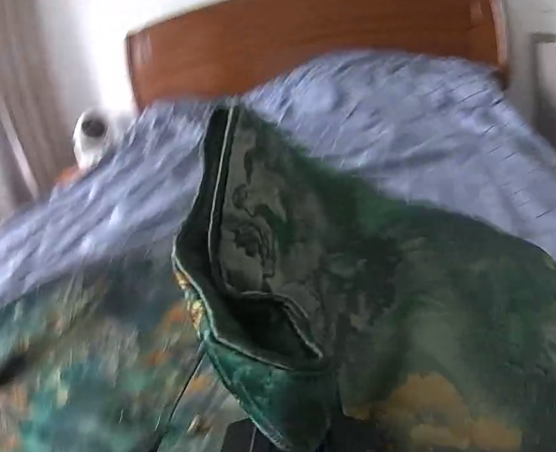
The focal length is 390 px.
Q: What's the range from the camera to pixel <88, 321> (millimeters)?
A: About 434 millimeters from the camera.
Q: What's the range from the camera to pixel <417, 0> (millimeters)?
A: About 1411 millimeters from the camera.
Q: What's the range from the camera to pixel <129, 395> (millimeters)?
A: About 325 millimeters from the camera.
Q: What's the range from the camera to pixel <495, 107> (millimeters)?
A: About 1034 millimeters from the camera.
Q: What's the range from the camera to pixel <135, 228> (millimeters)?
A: About 723 millimeters from the camera.
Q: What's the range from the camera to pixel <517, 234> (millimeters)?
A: About 455 millimeters from the camera.
